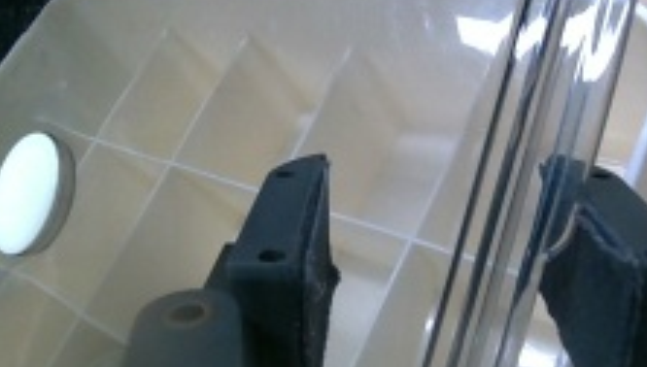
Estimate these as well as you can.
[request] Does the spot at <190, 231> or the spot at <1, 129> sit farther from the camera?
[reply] The spot at <1, 129>
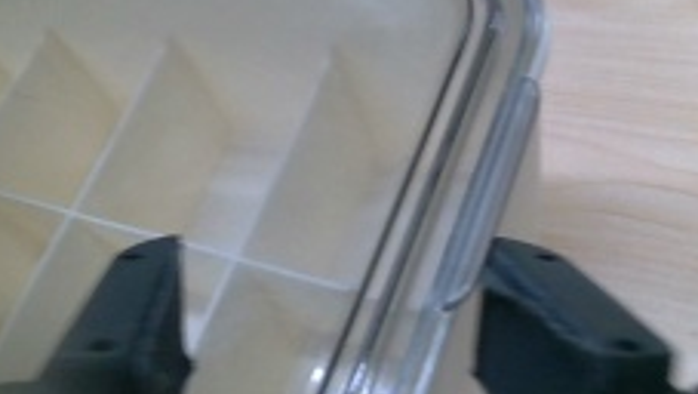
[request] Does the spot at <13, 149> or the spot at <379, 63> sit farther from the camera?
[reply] The spot at <13, 149>
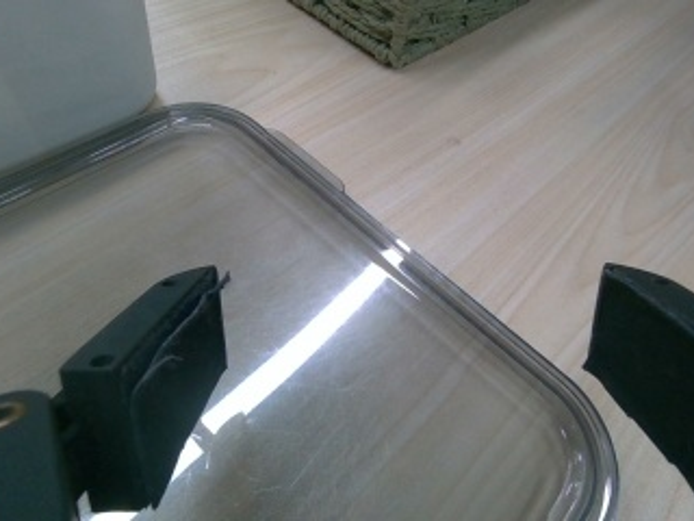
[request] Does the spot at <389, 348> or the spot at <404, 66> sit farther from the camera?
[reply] The spot at <404, 66>
